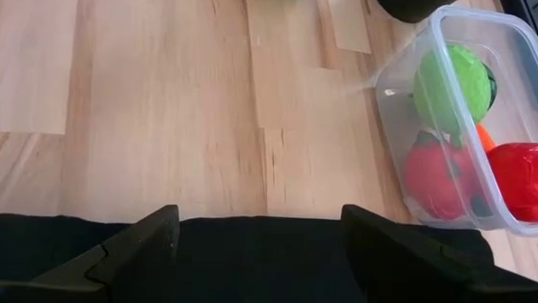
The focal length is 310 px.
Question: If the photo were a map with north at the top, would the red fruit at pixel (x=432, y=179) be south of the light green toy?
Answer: yes

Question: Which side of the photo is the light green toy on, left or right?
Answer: right

